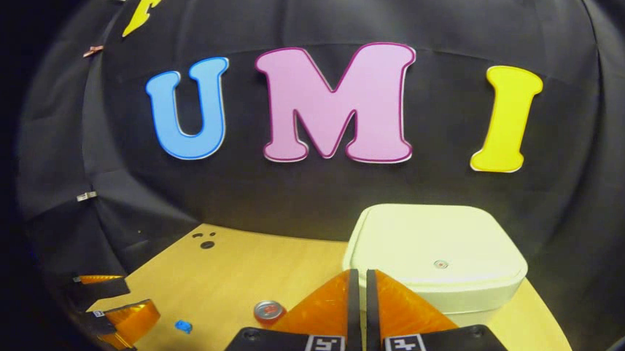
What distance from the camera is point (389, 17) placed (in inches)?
14.51

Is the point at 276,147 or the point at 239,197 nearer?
the point at 276,147

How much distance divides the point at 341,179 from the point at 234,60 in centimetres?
42.7

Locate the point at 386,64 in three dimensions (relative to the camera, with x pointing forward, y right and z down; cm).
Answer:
(41.8, 14.2, -26.3)

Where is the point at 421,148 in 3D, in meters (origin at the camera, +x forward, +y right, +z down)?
(0.481, 0.243, -0.068)

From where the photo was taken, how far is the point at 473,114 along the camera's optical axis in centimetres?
41.1

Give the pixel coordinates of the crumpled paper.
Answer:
[184,325]

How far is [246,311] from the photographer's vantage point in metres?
0.445

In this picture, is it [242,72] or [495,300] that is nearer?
[495,300]

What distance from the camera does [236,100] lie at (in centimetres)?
53.1

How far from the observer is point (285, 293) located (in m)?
0.505

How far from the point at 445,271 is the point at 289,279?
46.7cm

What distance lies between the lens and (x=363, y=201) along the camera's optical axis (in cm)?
58.2

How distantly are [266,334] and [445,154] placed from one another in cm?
52.9

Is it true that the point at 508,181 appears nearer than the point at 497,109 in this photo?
No

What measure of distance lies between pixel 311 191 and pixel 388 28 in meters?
0.482

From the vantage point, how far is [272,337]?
6.9cm

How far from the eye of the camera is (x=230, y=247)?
2.357 feet

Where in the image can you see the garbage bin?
[436, 268]
